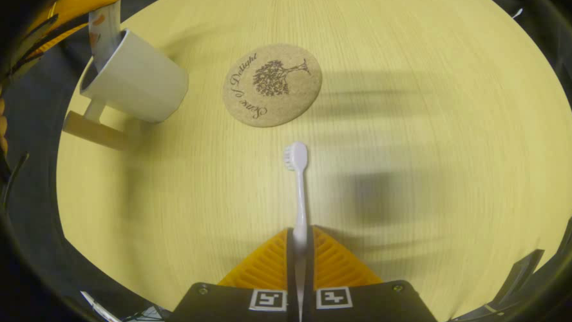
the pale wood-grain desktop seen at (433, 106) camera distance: 0.15 metres.
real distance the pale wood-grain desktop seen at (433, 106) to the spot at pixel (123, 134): 0.36 metres.
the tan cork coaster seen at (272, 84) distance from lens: 0.19 metres.
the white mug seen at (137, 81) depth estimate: 0.15 metres.
